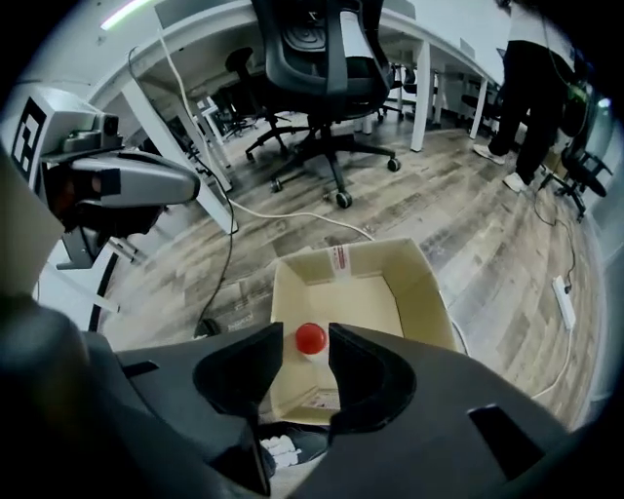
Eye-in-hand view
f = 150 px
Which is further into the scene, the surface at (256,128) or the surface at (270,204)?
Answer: the surface at (256,128)
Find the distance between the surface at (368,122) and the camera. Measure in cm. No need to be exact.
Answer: 95 centimeters
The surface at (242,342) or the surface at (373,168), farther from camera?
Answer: the surface at (373,168)
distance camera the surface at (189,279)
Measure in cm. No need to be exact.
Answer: 54 centimeters
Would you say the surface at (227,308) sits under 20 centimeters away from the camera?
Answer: no
